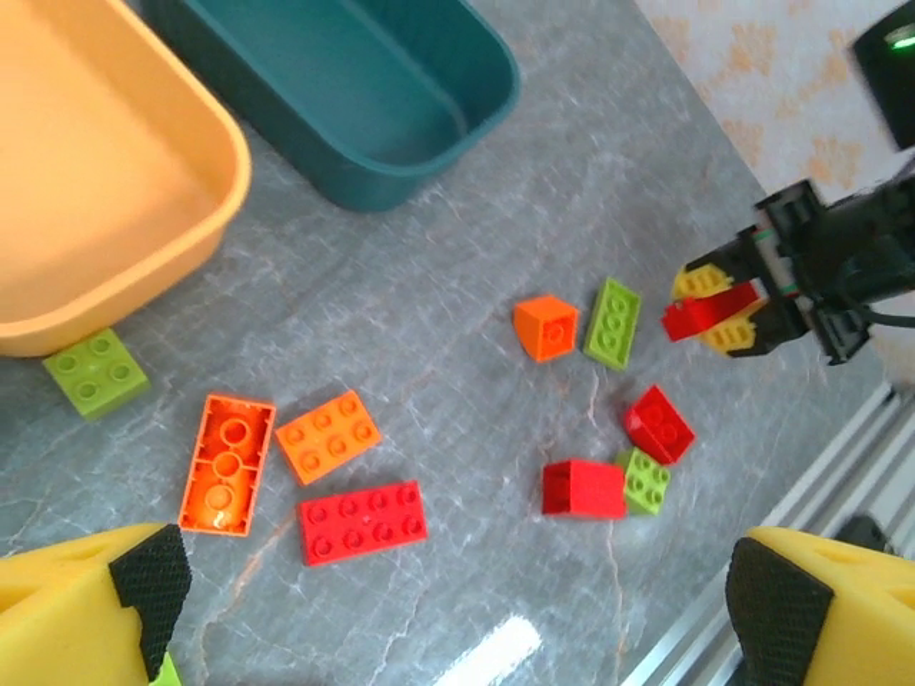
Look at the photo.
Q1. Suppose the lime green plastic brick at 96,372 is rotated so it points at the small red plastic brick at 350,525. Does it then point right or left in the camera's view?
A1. right

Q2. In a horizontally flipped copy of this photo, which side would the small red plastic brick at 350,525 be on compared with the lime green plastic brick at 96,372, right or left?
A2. left

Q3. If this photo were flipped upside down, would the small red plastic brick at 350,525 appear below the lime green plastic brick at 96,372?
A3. no

